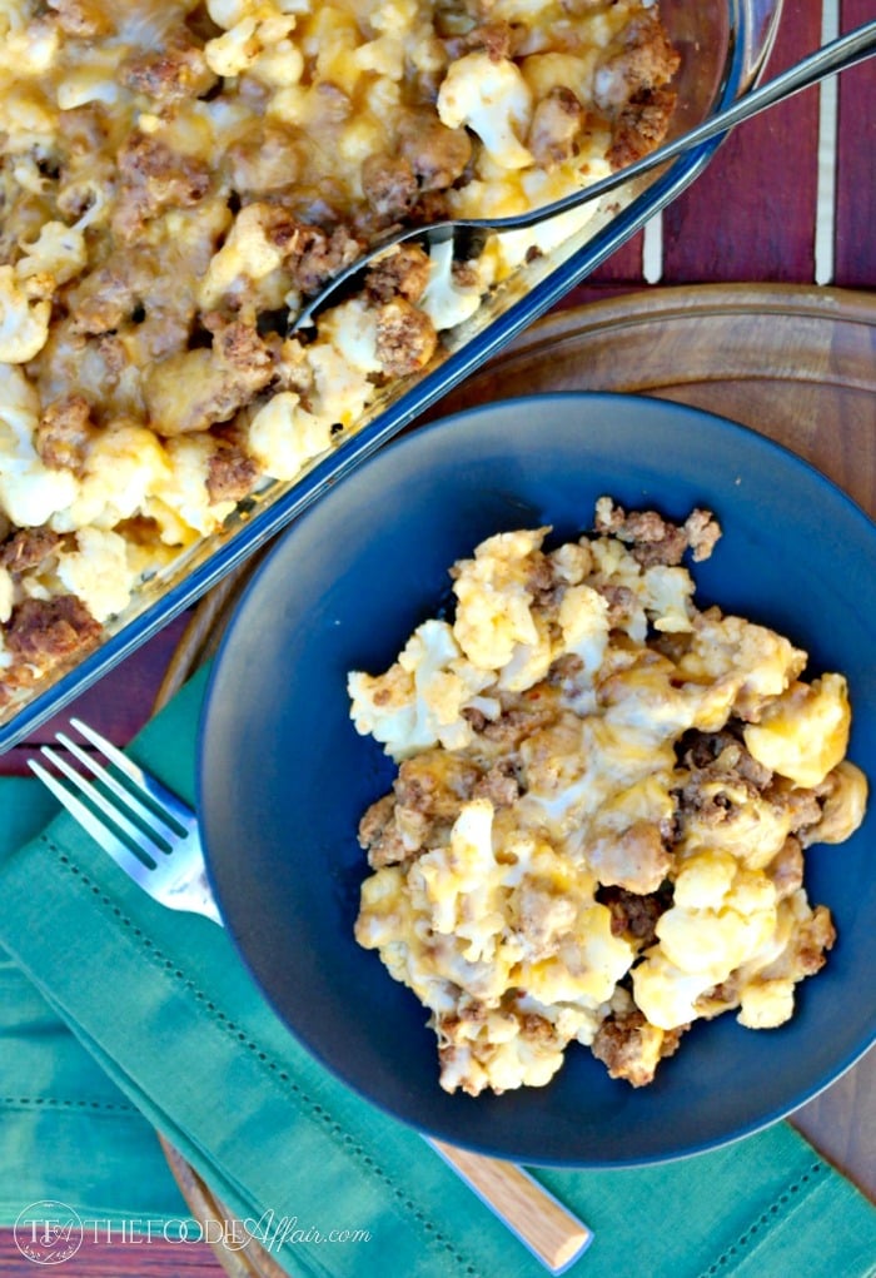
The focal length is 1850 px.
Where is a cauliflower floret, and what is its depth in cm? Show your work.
Pixel: (418, 695)
Opposite edges: (363, 735), (461, 657)
Size in pixels = sqrt((461 - 363)**2 + (735 - 657)**2) = 125 px
True size ~ 3.2 cm
Distance from the camera = focal length * true size / size in pixels = 1850 * 3.2 / 125 = 47.4 cm
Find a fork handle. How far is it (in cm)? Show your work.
Pixel: (521, 1206)
Opposite edges: (428, 1137), (581, 1254)
Size in pixels = sqrt((581 - 428)**2 + (1254 - 1137)**2) = 193 px
True size ~ 5.2 cm
Distance from the camera = focal length * true size / size in pixels = 1850 * 5.2 / 193 = 49.8 cm
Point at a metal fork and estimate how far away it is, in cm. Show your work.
Pixel: (133, 820)
Opposite edges: (56, 734), (223, 925)
Size in pixels = sqrt((223 - 56)**2 + (925 - 734)**2) = 254 px
True size ~ 6.9 cm
Distance from the camera = focal length * true size / size in pixels = 1850 * 6.9 / 254 = 50.3 cm
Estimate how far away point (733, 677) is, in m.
0.459
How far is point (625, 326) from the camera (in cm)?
48.8
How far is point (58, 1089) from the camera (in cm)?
52.9
